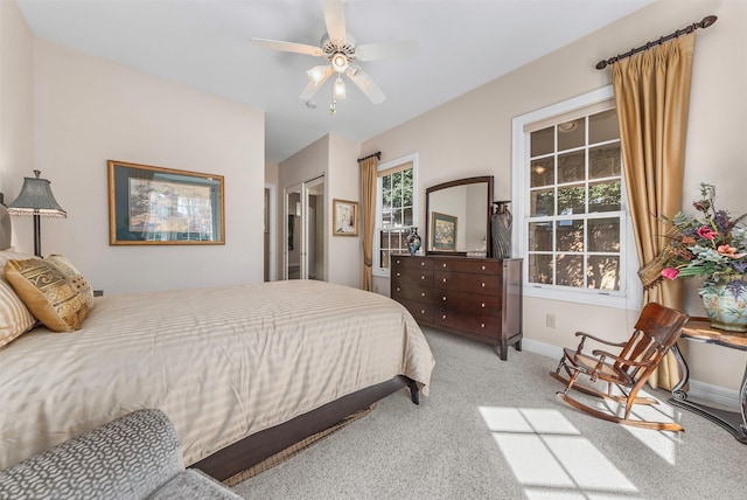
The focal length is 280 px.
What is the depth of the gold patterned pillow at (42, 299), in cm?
110.9
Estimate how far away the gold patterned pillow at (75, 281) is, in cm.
143.8
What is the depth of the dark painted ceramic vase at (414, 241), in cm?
381.1
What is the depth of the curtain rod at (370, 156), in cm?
449.2
